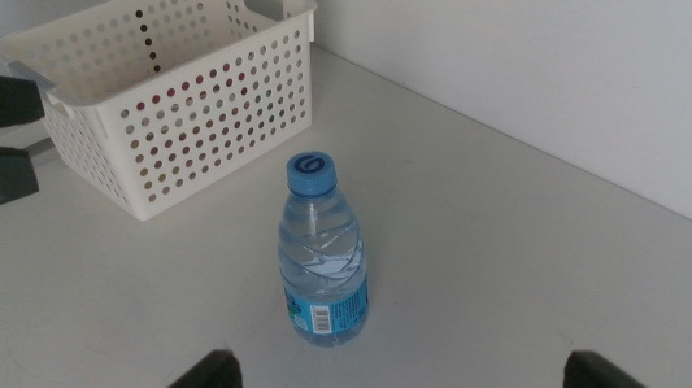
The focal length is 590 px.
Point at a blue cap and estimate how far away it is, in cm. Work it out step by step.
Position in the image: (310, 168)
Endpoints: (287, 174), (335, 174)
Size in pixels = 335 − 287 = 48 px
Real size ≈ 3.1 cm
Distance from the camera = focal length × real size ÷ size in pixels = 590 × 3.1 ÷ 48 = 38.1 cm
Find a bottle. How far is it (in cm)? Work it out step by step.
Position in the image: (322, 244)
Endpoints: (279, 255), (363, 243)
Size in pixels = √((363 − 279)² + (255 − 243)²) = 85 px
Real size ≈ 6.0 cm
Distance from the camera = focal length × real size ÷ size in pixels = 590 × 6.0 ÷ 85 = 41.6 cm
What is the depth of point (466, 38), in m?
0.656
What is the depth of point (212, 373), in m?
0.102
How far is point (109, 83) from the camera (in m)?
0.665
